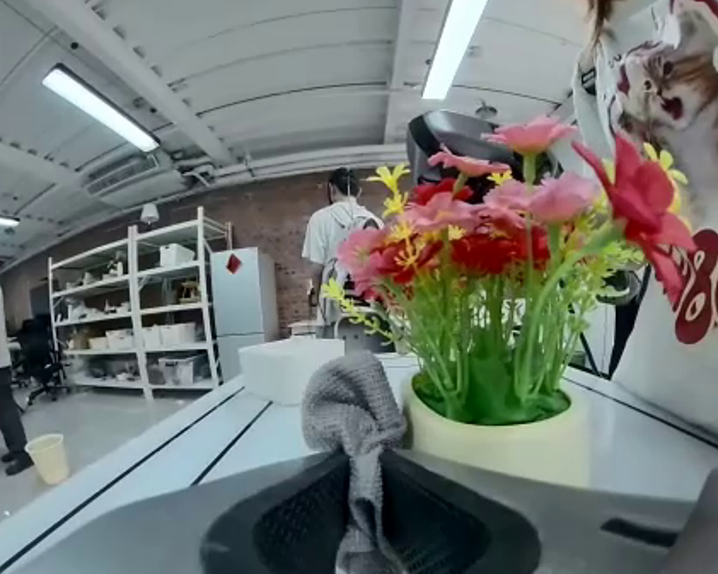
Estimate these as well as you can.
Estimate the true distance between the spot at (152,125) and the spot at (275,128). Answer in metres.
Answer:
About 1.35 m, straight-line.
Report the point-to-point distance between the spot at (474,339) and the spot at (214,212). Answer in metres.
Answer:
Best guess: 3.79 m.
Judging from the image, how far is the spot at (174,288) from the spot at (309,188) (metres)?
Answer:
It comes to 2.18 m.
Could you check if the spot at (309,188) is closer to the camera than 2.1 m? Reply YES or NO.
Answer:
NO
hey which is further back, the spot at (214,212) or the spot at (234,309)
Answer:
The spot at (214,212), by depth.
